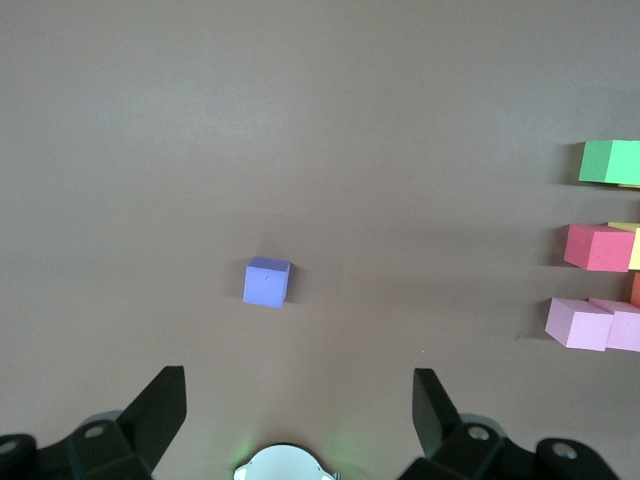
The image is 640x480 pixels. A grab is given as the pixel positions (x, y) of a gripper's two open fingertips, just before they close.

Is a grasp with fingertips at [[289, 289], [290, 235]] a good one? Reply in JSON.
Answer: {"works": false, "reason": "finger_hits_object"}

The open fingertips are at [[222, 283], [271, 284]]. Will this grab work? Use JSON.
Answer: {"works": false, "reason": "finger_hits_object"}

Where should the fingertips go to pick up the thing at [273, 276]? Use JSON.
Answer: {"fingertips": [[243, 277], [293, 285]]}

